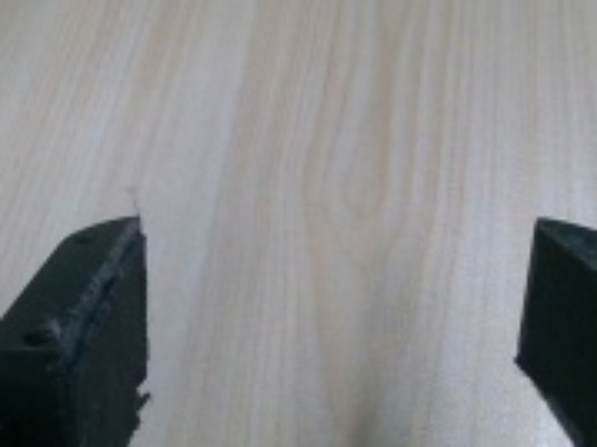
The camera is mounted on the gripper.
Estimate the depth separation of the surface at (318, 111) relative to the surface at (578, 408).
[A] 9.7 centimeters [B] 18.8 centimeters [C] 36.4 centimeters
A
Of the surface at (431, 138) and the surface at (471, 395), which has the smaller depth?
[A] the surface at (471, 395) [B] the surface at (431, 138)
A
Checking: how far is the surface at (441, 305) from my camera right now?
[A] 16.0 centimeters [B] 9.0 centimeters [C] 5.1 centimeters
A
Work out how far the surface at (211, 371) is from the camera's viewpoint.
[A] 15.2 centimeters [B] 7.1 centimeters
A
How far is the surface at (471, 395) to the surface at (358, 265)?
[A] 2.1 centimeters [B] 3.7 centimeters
B
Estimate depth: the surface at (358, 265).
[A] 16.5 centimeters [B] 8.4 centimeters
A
